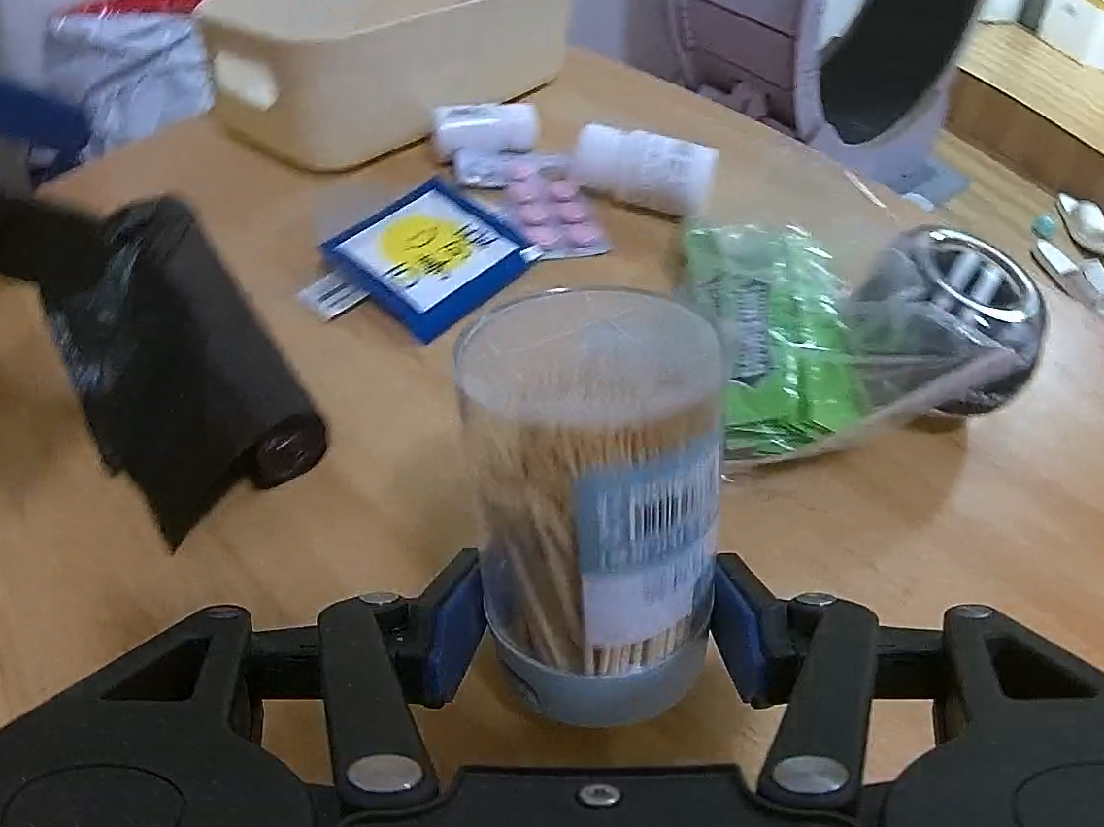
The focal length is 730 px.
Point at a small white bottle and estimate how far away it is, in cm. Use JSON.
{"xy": [636, 167], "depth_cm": 30.1}
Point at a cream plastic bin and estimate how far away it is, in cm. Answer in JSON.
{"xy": [334, 57], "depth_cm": 26.9}
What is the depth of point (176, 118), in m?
0.644
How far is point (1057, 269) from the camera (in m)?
1.294
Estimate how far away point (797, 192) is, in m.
0.351
